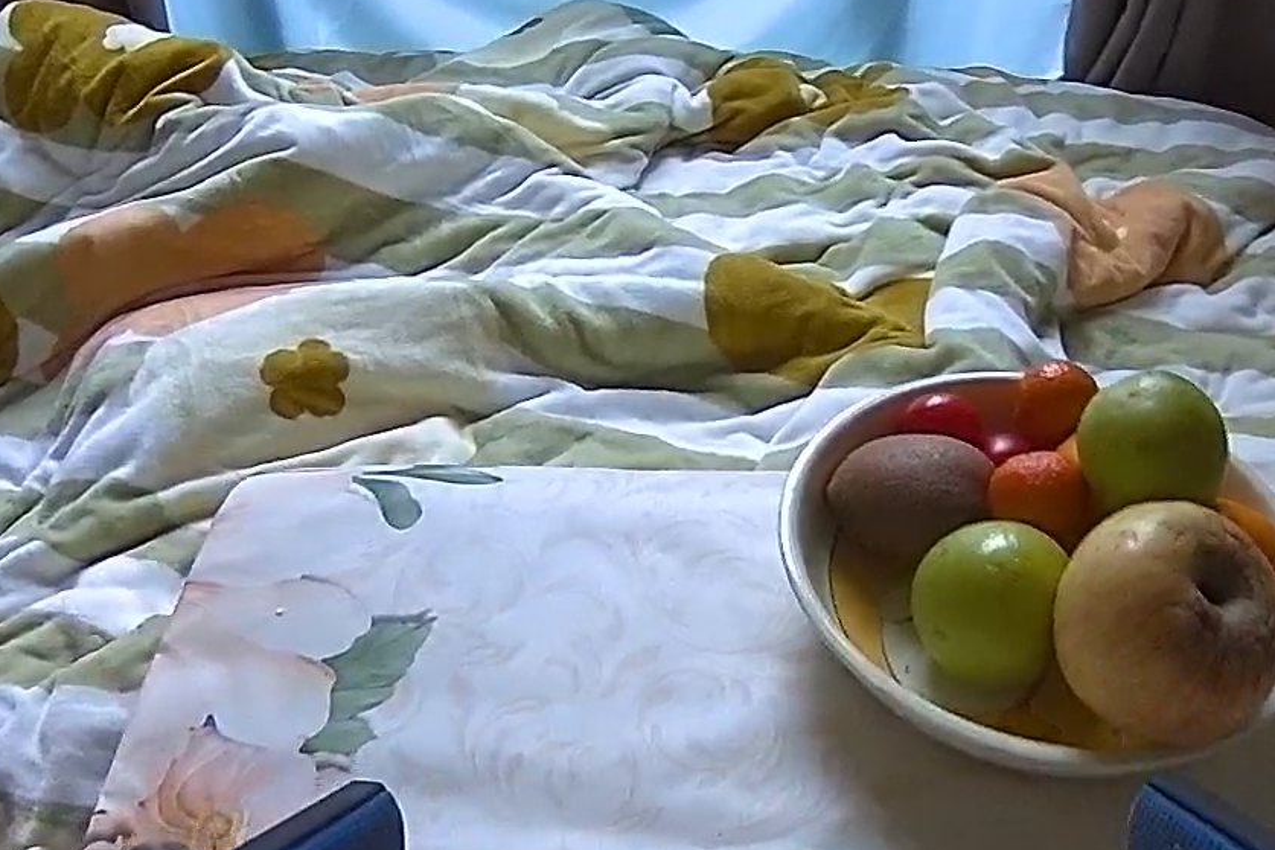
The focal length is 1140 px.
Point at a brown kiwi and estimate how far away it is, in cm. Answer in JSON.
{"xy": [907, 491], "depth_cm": 39.9}
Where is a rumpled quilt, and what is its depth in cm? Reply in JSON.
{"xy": [188, 323], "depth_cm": 78.4}
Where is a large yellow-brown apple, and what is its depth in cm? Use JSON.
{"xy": [1173, 620], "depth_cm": 29.7}
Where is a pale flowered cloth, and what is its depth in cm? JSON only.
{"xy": [614, 780], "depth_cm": 35.0}
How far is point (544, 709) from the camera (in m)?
0.369
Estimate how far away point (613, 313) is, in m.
0.818
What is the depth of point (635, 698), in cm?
37.5
